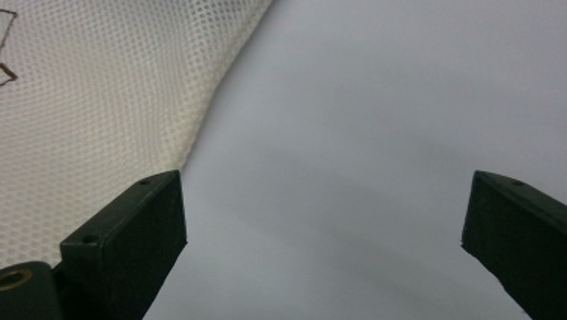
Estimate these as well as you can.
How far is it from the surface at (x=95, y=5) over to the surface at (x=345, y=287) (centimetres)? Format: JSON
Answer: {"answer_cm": 21.4}
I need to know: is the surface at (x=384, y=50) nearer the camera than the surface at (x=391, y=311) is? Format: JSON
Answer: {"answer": false}
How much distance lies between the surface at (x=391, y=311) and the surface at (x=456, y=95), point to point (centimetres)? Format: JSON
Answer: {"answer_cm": 12.0}
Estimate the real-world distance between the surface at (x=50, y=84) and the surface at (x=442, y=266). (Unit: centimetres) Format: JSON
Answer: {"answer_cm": 23.3}
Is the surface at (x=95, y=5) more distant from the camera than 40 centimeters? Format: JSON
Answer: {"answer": false}
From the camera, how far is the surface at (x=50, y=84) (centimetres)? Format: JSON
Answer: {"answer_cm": 19.5}
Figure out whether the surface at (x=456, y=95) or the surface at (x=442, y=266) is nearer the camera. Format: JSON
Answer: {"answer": "surface at (x=442, y=266)"}
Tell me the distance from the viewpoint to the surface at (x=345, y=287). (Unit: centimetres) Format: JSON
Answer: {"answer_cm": 14.4}
